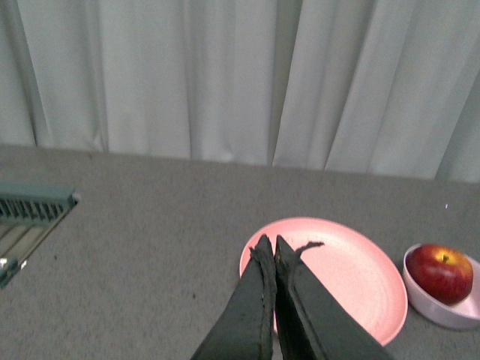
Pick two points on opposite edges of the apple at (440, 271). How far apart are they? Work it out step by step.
True size ≈ 7.3 cm
Edge pixels: (423, 289), (460, 252)
Size in pixels = √((460 − 423)² + (289 − 252)²) = 52 px
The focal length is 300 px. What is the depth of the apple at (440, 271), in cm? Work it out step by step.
Distance = focal length × true size / size in pixels = 300 × 7.3 / 52 = 42.1 cm
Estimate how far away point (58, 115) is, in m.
0.726
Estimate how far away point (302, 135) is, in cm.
69.5
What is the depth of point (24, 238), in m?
0.561
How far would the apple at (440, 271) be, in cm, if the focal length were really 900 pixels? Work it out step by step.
Distance = focal length × true size / size in pixels = 900 × 7.3 / 52 = 126.3 cm
